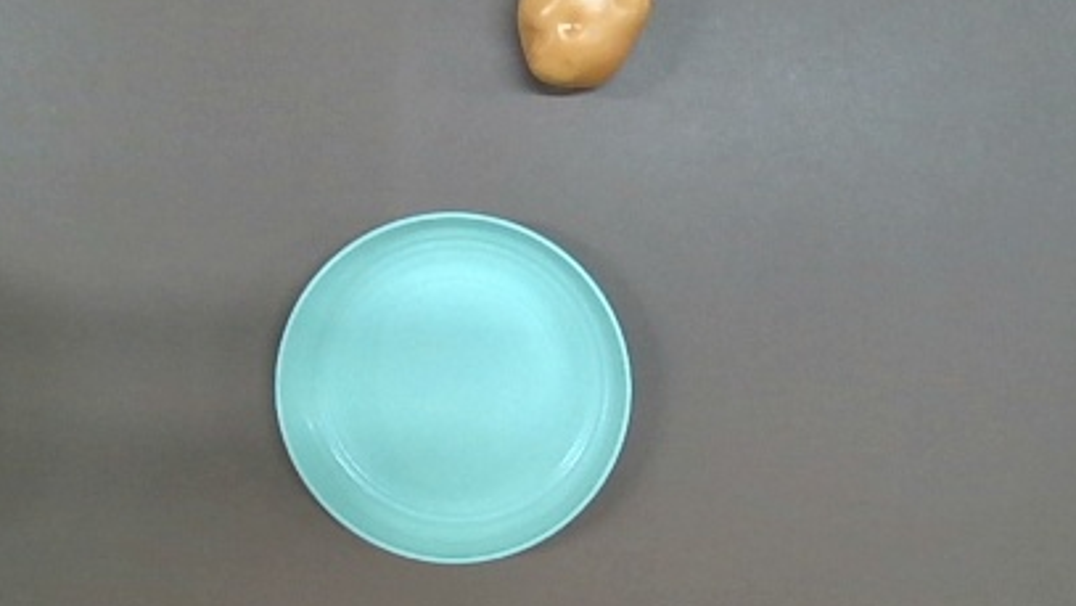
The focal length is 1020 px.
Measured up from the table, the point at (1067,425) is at 0.0 cm.
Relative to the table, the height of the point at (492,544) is 1.8 cm.
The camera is 58.4 cm above the table.
